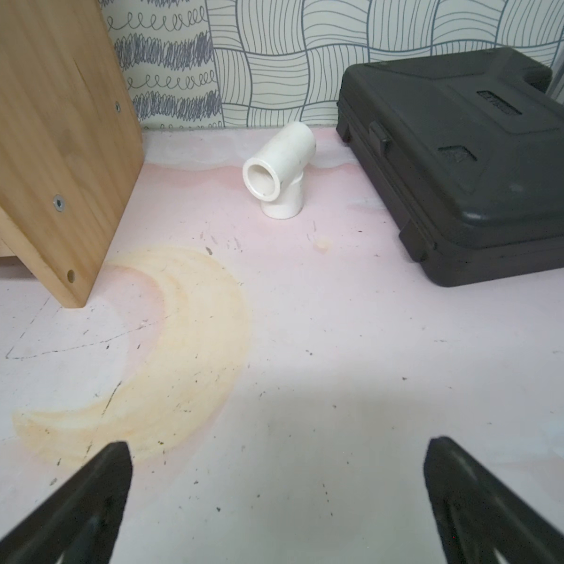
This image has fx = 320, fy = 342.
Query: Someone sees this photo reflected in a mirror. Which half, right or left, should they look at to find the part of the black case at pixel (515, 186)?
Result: Left
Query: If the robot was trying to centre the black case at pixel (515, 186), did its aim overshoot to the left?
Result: Yes
